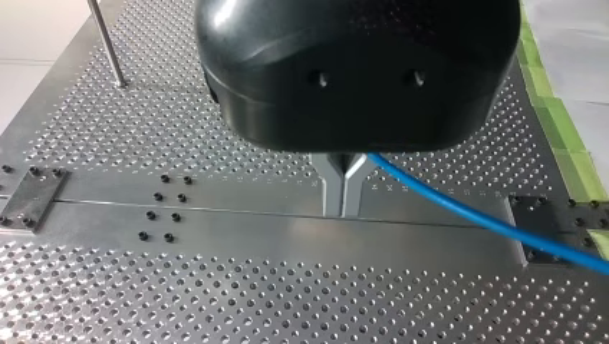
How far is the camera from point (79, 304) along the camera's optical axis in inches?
18.20

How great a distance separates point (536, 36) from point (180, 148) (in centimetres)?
68.5

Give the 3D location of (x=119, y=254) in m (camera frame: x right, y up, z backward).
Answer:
(-0.217, -0.079, -0.502)

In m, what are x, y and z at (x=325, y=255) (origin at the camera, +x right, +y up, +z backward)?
(0.018, -0.082, -0.506)

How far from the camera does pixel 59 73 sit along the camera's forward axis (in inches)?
28.33

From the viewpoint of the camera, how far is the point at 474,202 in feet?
1.845

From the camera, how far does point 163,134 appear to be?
0.632m

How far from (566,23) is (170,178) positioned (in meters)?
0.814

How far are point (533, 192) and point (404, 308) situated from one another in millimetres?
252

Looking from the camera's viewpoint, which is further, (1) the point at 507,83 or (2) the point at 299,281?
(1) the point at 507,83

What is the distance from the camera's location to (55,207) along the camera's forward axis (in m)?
0.543

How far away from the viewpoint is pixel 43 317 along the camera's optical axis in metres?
0.454

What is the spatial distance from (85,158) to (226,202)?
0.213 metres

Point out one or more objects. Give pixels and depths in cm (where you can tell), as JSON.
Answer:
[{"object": "blue cable", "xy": [496, 228]}, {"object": "perforated table", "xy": [216, 301], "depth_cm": 47.3}]

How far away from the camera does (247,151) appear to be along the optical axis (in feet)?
2.016

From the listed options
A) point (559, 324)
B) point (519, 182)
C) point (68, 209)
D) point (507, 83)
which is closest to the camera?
point (559, 324)

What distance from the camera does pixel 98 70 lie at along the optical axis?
0.725 meters

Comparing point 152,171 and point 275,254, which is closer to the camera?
point 275,254
